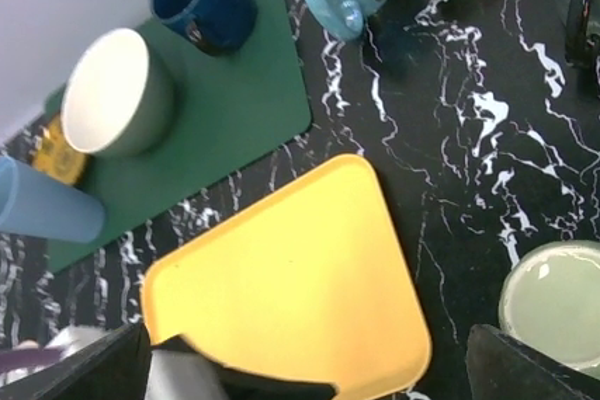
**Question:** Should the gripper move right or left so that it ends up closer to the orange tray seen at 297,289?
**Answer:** left

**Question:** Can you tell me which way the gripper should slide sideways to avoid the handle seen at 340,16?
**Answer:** left

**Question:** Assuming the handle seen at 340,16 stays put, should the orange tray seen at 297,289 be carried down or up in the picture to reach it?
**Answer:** up

